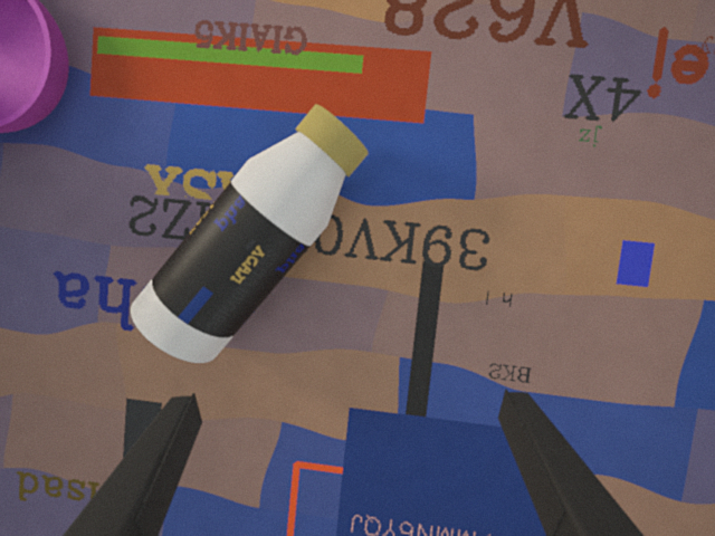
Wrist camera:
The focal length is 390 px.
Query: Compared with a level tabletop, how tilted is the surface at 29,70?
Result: 0°
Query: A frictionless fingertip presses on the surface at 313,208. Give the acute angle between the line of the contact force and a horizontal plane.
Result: 40°
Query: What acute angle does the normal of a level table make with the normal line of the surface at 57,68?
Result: 84°
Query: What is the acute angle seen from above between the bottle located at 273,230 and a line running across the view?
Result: 49°
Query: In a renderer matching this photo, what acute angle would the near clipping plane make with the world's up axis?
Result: 85°
